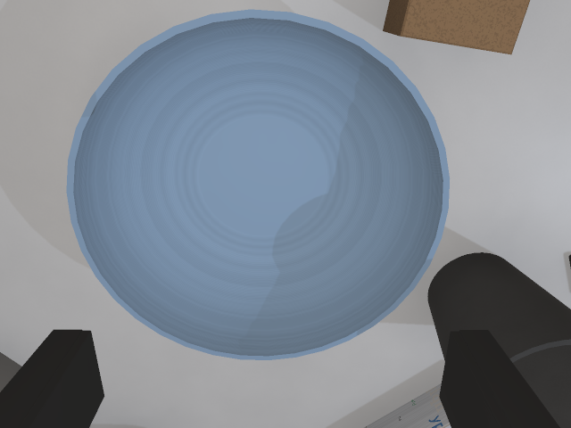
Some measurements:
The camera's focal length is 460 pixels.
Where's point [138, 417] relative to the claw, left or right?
left

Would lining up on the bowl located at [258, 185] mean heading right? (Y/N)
N

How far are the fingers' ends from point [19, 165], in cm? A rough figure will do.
21 centimetres

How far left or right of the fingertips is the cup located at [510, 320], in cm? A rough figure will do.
11 centimetres right

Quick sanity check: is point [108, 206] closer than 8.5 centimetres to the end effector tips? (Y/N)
N

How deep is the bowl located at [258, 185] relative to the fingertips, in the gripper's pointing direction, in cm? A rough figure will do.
15 centimetres

